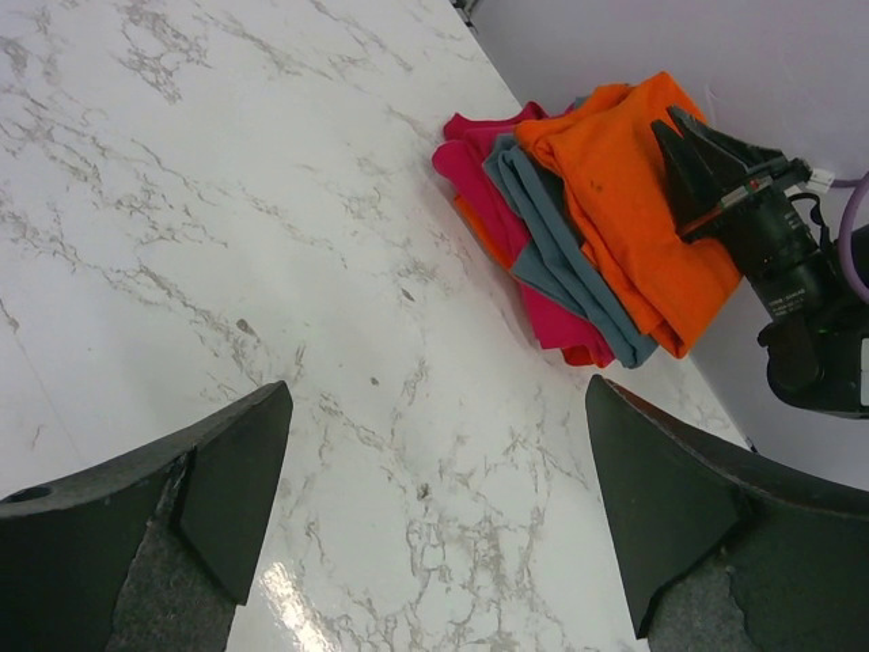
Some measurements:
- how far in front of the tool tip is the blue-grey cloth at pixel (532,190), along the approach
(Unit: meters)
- 0.253 meters
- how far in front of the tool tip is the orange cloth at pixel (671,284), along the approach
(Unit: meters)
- 0.204 meters
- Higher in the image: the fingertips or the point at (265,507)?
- the fingertips
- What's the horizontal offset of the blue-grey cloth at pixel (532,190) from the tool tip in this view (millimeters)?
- 70 millimeters right
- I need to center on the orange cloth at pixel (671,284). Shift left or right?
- right
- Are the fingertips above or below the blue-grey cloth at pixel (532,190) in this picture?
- below
